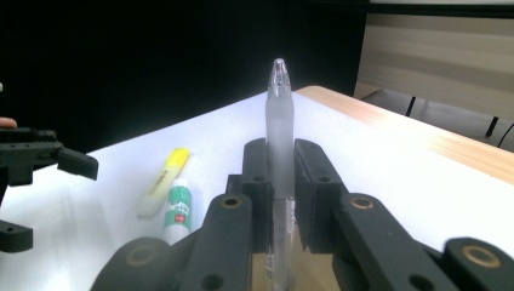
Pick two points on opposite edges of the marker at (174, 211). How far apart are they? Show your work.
Physical size ≈ 2.3 cm
Endpoints: (166, 211), (189, 212)
Size in pixels = √((189 − 166)² + (212 − 211)²) = 23 px
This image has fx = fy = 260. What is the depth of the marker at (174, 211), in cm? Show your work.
Depth = focal length × physical size / size in pixels = 260 × 2.3 / 23 = 26.0 cm
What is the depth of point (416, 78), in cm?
141.5
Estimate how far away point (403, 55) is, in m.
1.429
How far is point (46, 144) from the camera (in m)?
0.257
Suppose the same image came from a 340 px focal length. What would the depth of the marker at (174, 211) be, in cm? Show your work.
Depth = focal length × physical size / size in pixels = 340 × 2.3 / 23 = 34.0 cm
